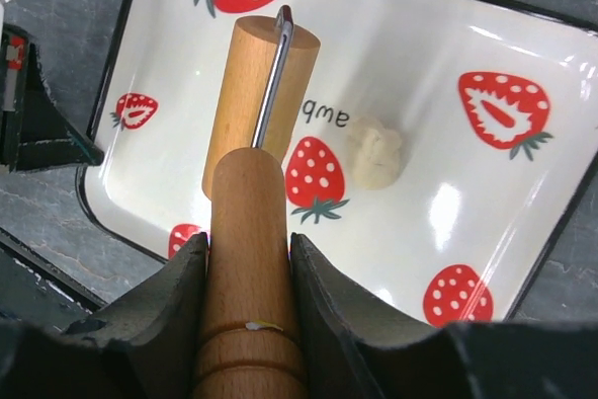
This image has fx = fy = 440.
Which is nearer to us in this shot, the dough @ (374, 142) or the wooden rolling pin @ (249, 393)? The wooden rolling pin
What's the real length of the dough @ (374, 142), longest dimension? 2.0 inches
Would the dough @ (374, 142) make it through a 1 inch-wide passage? Yes or no? No
How much is the distance from the wooden rolling pin @ (249, 393) to the dough @ (374, 142)? 9.9 inches
